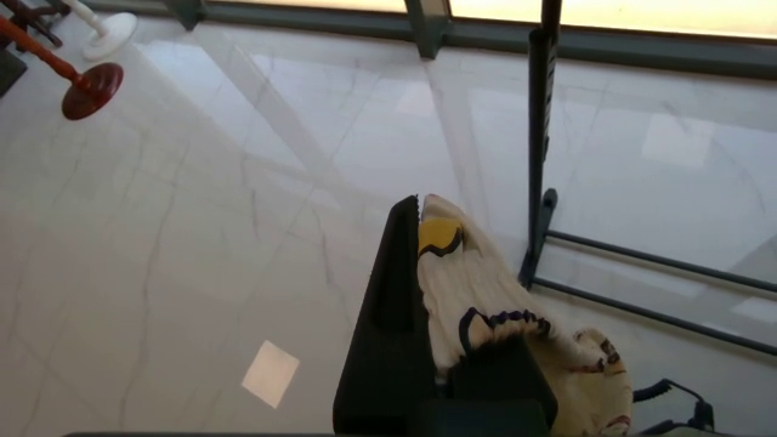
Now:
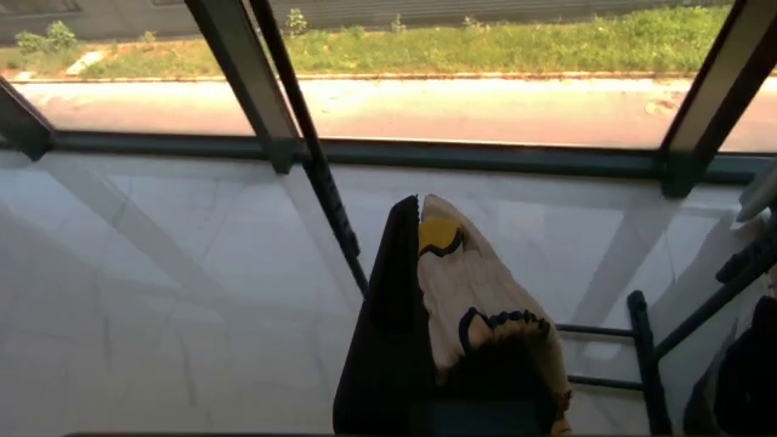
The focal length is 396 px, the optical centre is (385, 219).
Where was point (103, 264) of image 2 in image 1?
[247, 143]
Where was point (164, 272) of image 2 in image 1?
[303, 158]
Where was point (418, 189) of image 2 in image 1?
[604, 92]
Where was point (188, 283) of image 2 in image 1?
[327, 173]
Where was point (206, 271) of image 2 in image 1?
[345, 162]
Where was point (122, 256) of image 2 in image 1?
[264, 137]
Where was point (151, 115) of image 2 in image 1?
out of view
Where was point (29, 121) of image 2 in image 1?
out of view
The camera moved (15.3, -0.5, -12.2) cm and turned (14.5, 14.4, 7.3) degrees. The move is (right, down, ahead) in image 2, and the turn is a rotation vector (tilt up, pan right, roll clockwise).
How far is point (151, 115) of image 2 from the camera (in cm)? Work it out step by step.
Match in image 1: out of view, so can't triangulate
Depth: about 151.6 cm
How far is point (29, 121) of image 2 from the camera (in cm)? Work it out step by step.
Match in image 1: out of view, so can't triangulate
Depth: about 161.1 cm
